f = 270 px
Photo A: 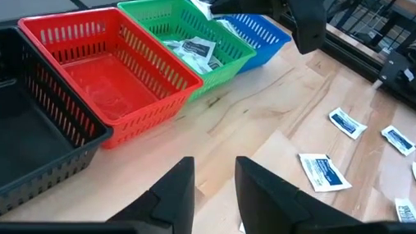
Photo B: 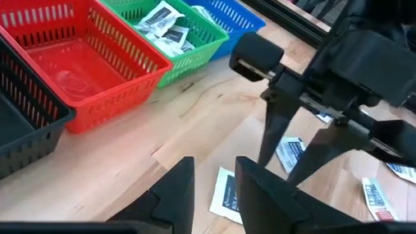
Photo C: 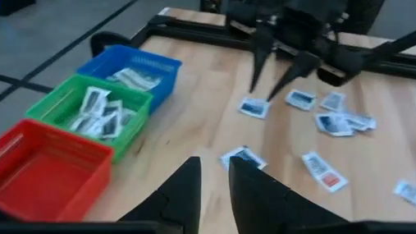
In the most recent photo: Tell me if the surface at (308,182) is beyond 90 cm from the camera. No.
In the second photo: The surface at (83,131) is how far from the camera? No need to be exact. Somewhere near 24 cm.
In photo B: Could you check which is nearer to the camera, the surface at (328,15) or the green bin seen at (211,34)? The green bin seen at (211,34) is in front.
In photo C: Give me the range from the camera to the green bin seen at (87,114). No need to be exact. 41 cm, roughly.
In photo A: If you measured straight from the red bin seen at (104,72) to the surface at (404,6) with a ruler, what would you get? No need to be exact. About 175 cm apart.
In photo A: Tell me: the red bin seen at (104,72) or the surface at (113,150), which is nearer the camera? The surface at (113,150) is the nearer one.
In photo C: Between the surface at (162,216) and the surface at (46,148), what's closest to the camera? The surface at (162,216).
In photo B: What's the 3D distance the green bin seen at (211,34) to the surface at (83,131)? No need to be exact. 20 cm or so.
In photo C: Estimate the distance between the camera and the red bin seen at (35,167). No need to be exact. Roughly 35 cm.
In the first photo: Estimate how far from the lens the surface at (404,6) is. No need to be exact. It's 149 cm away.
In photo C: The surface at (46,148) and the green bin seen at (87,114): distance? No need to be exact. My estimate is 8 cm.
